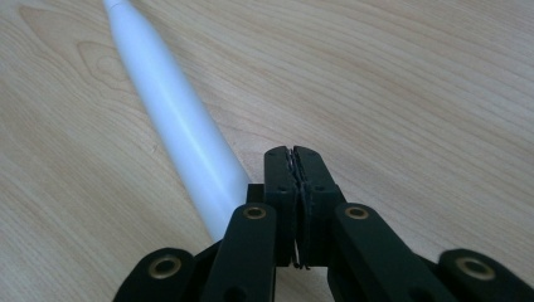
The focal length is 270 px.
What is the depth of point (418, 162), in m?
0.128
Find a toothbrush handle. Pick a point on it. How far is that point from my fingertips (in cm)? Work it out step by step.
Where the fingertips would meet: at (288, 166), depth ~ 11.2 cm
Toothbrush handle: at (175, 118), depth ~ 12.9 cm
Ahead = object depth - fingertip depth = 12.9 - 11.2 = 1.7 cm
Right of the fingertips ~ -5.2 cm
Down from the fingertips ~ -2.2 cm
Total distance = sqrt(ahead**2 + right**2 + down**2) = sqrt(1.7**2 + (-5.2)**2 + (-2.2)**2) = 5.9 cm
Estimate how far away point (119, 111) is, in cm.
14.6
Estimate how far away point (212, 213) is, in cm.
9.4
